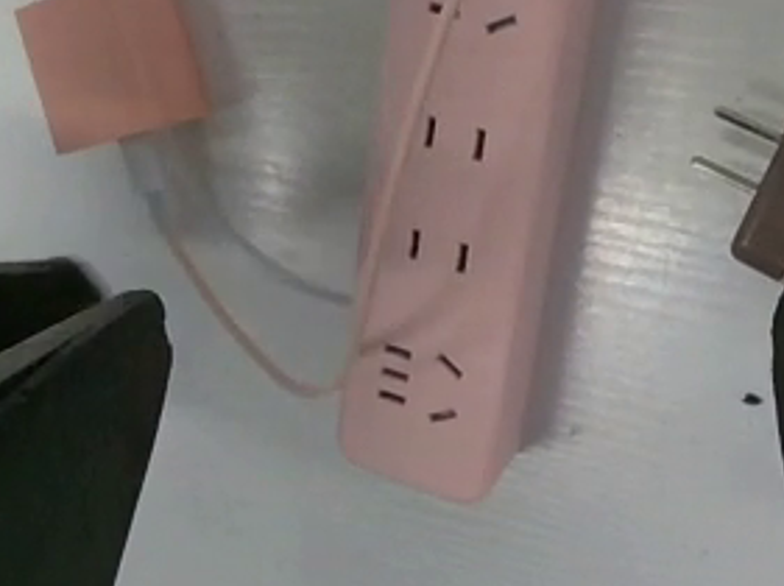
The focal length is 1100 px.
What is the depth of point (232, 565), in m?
0.35
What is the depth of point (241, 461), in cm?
33.5
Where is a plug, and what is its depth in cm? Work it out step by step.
Location: (110, 51)
Opposite edges: (28, 55), (185, 16)
Span in pixels = sqrt((185 - 28)^2 + (55 - 16)^2) = 162 px
Actual span: about 4.4 cm
Depth = focal length * actual span / span in pixels = 1100 * 4.4 / 162 = 29.9 cm
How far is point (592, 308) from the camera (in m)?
0.28
